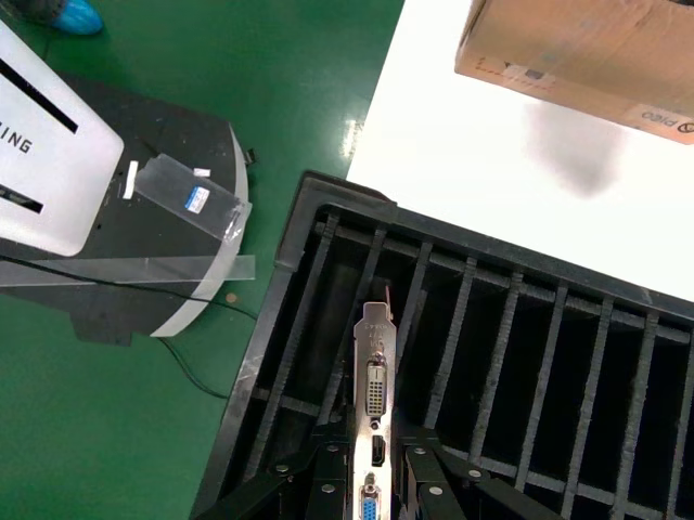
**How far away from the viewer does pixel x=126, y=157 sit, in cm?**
90.1 cm.

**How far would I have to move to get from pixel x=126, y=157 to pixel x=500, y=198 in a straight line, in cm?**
78.4 cm.

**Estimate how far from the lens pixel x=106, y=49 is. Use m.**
1.171 m.

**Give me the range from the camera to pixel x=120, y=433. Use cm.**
104.4 cm.

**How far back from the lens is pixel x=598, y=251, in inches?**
19.4 in.

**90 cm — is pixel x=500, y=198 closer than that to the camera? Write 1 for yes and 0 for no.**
1

